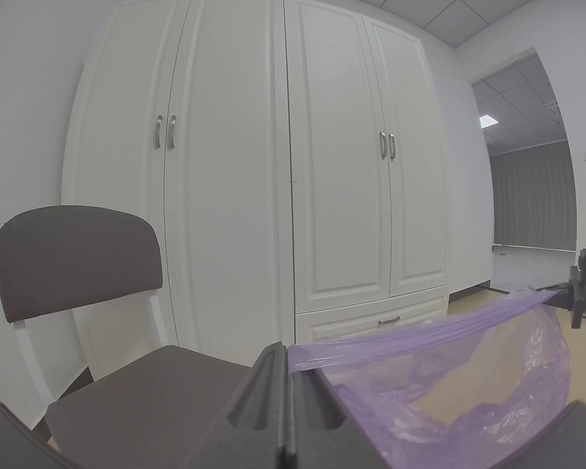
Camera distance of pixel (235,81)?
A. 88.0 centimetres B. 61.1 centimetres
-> B.
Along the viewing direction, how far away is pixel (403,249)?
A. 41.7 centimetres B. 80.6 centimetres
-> B.
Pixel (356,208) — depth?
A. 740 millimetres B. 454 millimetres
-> A.
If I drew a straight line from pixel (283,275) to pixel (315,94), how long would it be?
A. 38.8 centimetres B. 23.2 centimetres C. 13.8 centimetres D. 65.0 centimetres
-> D.
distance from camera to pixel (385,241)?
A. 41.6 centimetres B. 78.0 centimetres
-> B.
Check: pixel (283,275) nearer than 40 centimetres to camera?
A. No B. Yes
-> A.
